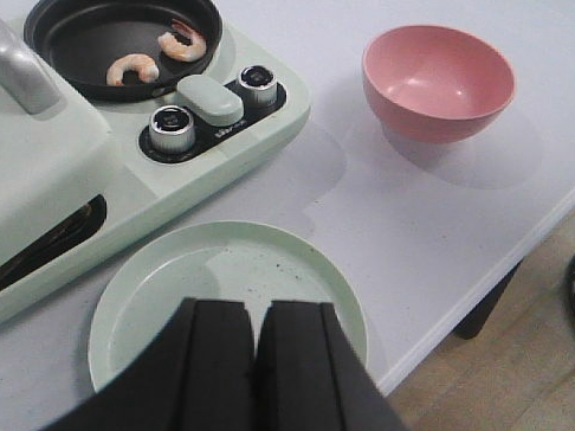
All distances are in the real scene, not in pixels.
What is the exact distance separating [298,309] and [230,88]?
1.260 feet

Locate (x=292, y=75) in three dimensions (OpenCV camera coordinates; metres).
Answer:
(0.004, -0.121, 0.502)

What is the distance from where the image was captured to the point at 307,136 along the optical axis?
0.540 meters

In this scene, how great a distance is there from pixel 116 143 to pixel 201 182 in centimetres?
8.7

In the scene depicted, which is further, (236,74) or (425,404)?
(425,404)

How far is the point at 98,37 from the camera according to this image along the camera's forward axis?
0.527 m

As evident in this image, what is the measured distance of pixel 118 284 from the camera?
404 millimetres

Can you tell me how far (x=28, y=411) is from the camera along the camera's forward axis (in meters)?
0.363

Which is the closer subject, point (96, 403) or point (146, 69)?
point (96, 403)

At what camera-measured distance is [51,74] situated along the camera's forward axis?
1.200ft

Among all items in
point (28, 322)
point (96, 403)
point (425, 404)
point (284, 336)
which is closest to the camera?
point (96, 403)

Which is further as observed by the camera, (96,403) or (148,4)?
(148,4)

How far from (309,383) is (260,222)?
15.21 inches

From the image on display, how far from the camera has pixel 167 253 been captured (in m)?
0.431

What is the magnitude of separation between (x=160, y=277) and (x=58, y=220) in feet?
0.324

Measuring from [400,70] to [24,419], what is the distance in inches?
17.69

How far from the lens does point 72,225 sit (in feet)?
1.254

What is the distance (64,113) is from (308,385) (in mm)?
310

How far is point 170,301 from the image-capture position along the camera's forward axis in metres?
0.414

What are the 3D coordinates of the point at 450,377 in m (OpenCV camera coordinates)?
(0.355, 0.353, 1.300)

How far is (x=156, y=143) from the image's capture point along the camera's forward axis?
424 mm

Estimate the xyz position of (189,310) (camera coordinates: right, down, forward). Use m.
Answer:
(-0.018, 0.018, 0.108)

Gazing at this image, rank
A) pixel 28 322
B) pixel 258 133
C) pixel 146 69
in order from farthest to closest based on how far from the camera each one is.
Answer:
pixel 146 69 > pixel 258 133 > pixel 28 322
